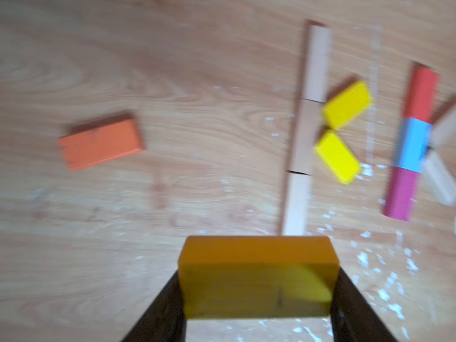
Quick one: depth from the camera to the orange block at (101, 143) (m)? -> 0.194
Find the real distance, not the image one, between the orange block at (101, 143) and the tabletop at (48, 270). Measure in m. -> 0.124
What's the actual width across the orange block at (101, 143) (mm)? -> 29
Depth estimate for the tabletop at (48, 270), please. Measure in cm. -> 20.1
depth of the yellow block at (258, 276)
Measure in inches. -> 3.0
